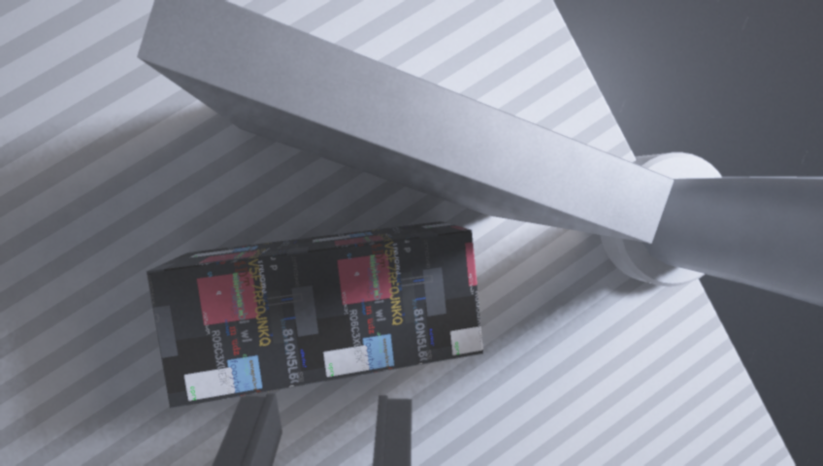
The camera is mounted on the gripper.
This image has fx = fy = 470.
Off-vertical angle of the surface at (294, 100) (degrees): 90
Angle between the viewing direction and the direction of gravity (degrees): 12
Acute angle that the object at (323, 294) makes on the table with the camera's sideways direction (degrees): 6
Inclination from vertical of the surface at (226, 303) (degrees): 90
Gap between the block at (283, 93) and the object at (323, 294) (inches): 0.5
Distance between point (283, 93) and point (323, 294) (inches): 4.6
